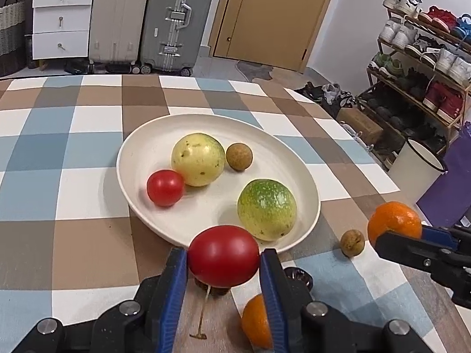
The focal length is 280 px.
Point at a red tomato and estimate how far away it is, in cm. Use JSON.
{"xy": [224, 258], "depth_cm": 11.4}
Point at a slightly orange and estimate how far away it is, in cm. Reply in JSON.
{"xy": [395, 217], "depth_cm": 16.2}
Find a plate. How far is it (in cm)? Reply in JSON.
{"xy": [202, 209], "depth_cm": 25.0}
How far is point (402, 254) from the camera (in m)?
0.147
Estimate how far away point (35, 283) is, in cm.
15.7
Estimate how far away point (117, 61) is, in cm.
141.7
